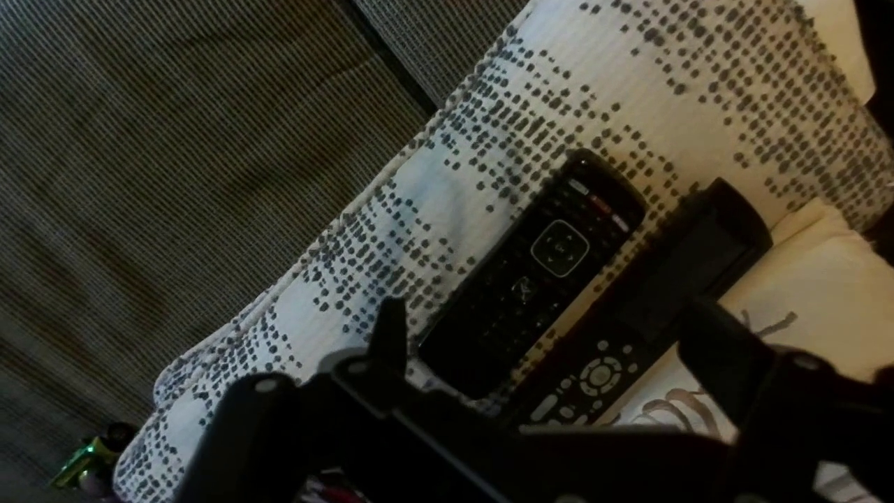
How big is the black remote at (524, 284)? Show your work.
True size ≈ 15.0 cm
Endpoints: (445, 380), (617, 174)
Size in pixels = √((617 − 445)² + (380 − 174)²) = 268 px
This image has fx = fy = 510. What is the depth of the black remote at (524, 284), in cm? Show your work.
Depth = focal length × true size ÷ size in pixels = 510 × 15.0 ÷ 268 = 28.5 cm
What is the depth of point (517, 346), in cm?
29.2
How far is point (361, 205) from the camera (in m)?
0.334
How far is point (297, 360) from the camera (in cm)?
32.2
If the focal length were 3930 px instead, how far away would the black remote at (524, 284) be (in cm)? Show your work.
Depth = focal length × true size ÷ size in pixels = 3930 × 15.0 ÷ 268 = 220.0 cm
